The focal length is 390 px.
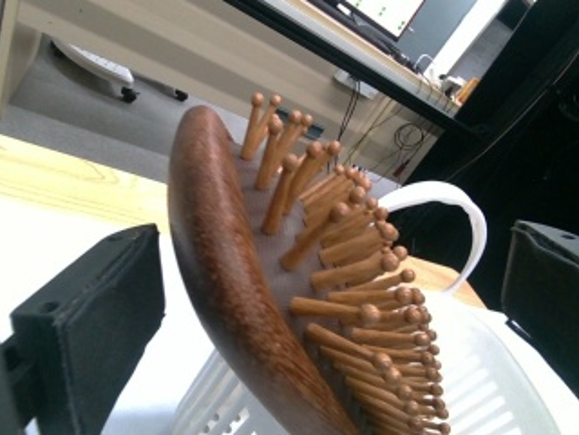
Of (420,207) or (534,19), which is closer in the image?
(534,19)

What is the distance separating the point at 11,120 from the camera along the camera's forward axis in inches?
48.20

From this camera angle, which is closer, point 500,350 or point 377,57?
point 500,350

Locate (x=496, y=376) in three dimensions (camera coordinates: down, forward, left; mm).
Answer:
(85, 208, -111)

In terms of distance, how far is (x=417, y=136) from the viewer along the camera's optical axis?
160.6 cm

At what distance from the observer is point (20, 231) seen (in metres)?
0.23

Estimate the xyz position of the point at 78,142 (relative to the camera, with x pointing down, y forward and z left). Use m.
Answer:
(-0.252, 1.318, 0.706)

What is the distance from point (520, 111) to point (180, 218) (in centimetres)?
139.1

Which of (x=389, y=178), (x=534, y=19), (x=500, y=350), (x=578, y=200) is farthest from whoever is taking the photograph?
(x=389, y=178)

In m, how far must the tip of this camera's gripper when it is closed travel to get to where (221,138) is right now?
0.05

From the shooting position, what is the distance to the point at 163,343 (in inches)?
8.71

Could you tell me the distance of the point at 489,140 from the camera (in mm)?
1251

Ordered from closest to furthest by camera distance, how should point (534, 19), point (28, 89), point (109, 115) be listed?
point (534, 19) < point (28, 89) < point (109, 115)

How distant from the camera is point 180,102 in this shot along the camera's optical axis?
1.95 meters

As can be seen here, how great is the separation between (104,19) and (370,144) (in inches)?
39.62

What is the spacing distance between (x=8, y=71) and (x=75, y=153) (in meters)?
0.28

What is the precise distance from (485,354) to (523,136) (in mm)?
1265

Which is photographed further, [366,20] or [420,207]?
[366,20]

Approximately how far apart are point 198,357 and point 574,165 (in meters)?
1.42

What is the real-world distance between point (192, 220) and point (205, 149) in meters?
0.01

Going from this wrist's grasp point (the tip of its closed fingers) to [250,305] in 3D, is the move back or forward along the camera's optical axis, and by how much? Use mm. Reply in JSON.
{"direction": "back", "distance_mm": 57}

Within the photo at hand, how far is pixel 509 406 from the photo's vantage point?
197 millimetres

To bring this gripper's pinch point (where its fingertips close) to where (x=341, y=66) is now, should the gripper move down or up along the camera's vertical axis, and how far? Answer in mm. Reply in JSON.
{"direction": "up", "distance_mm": 399}

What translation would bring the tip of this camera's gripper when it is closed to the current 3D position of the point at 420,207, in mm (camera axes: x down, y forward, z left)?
(-43, 1287, -459)

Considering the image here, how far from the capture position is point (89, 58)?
1558 mm

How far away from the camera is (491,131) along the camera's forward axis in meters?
1.26

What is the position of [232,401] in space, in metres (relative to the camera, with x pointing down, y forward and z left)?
(0.058, 0.124, 0.018)
